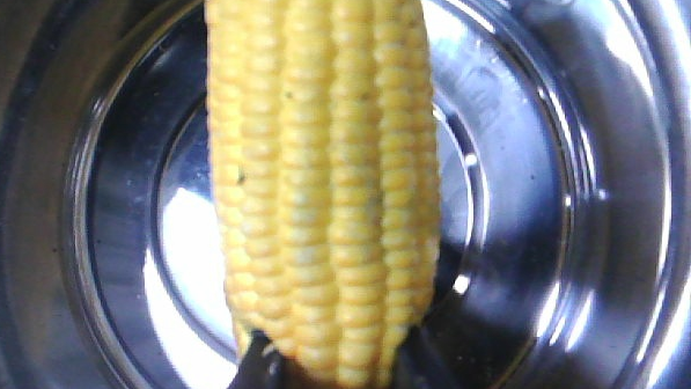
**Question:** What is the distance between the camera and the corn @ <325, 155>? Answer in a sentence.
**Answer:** The distance between the lens and the corn @ <325, 155> is 8.8 cm.

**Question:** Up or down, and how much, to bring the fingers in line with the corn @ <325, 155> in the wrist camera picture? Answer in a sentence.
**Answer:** The tool-frame vertical offset from the gripper line to the corn @ <325, 155> comes out to 4.9 cm up.

